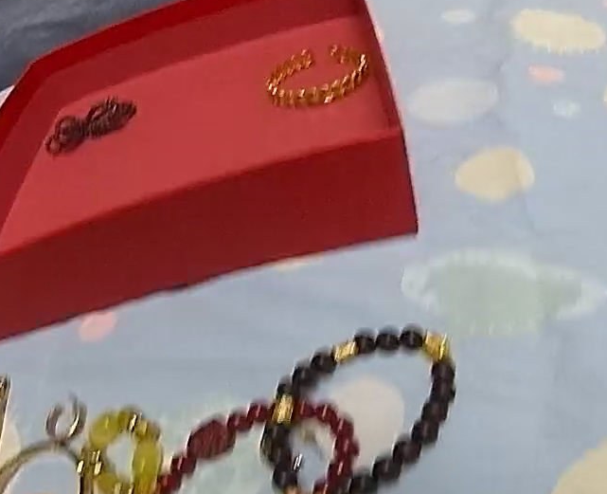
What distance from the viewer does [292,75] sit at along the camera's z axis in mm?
354

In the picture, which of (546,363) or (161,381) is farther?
(161,381)

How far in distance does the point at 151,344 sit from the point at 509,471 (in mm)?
145

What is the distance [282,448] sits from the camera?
17.9 centimetres

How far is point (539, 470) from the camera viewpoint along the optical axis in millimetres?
152

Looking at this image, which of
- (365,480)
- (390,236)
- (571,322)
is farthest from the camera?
(390,236)

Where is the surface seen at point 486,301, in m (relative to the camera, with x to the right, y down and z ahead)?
(0.064, 0.018, 0.200)

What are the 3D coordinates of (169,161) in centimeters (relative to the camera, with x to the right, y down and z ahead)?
(-7.4, -5.0, 32.4)

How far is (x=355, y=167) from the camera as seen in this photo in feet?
0.674

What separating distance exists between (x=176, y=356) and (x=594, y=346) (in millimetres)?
152

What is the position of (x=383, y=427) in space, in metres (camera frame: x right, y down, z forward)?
(0.025, 0.056, 0.176)

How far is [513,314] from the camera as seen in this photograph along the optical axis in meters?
0.193

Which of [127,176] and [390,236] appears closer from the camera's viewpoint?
[390,236]

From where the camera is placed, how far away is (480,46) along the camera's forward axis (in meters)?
0.334

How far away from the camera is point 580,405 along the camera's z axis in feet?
0.534

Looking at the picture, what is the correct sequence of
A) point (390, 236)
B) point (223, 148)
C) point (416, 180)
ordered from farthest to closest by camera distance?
point (223, 148) > point (416, 180) > point (390, 236)

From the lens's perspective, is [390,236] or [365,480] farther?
[390,236]

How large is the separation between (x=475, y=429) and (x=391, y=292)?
0.208ft

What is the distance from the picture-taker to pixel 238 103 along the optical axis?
349mm

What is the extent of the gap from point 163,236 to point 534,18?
281 mm

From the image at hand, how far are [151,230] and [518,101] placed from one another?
0.623 feet

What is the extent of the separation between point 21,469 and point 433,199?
0.663 feet

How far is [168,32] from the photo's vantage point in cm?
40.2
